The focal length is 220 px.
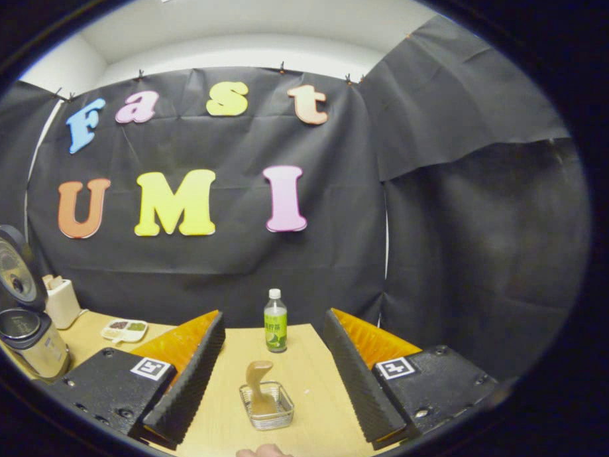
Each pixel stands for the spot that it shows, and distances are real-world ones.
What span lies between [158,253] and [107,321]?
0.404m

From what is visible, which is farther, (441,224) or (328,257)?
(328,257)

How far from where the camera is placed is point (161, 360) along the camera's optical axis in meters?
0.063

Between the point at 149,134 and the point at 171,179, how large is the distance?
0.972 feet

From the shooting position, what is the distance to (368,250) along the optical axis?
955 mm

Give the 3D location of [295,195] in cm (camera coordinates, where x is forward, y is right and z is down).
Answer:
(89.0, -3.4, -15.8)

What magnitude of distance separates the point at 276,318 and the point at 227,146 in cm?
79.6

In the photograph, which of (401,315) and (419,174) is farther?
(401,315)

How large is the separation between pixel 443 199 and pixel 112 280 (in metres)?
1.367

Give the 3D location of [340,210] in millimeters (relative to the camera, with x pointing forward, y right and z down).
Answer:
(943, 161, -90)

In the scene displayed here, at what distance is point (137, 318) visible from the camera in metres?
0.639

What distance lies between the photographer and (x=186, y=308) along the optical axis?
0.744m

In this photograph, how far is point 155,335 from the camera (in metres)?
0.487

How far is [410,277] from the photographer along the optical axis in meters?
0.819

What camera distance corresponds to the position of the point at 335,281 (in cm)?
92.6

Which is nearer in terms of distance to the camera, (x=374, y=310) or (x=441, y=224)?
(x=441, y=224)

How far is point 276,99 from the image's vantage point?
0.894 m

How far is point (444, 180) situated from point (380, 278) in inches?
23.11

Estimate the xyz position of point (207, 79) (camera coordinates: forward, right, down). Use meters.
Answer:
(0.752, -0.450, -0.883)

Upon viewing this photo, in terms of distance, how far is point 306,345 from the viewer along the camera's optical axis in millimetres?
554
